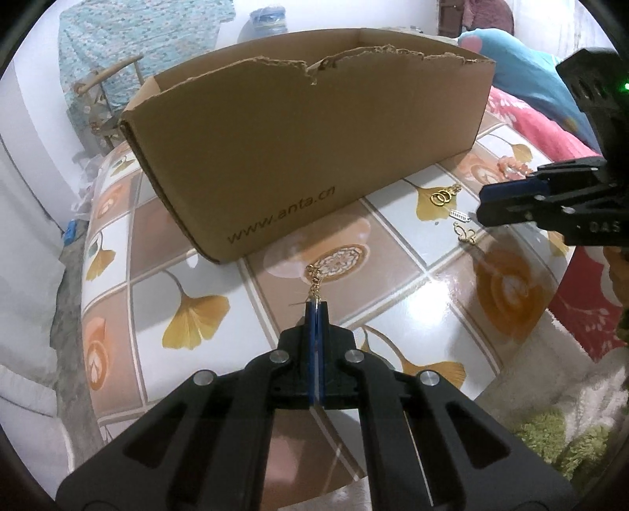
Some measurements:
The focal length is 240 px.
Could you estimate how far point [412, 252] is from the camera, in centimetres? around 14.4 centimetres
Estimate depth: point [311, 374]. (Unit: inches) around 3.0 inches
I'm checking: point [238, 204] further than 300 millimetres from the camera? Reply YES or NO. NO
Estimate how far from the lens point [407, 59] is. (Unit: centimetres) around 9.6 centimetres
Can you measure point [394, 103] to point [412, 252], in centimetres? around 9.3 centimetres
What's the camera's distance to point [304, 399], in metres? around 0.067 metres
